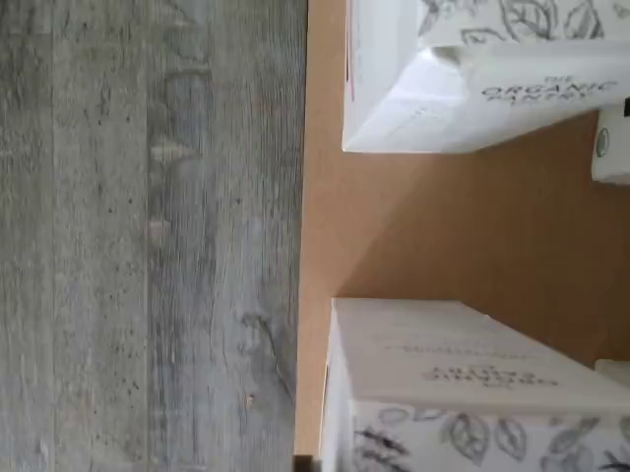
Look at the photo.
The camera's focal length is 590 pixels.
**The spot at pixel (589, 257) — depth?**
about 11.7 inches

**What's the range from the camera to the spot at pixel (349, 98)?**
about 9.9 inches

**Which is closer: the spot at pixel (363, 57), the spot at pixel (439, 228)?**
the spot at pixel (363, 57)

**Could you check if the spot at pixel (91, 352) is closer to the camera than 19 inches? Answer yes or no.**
yes

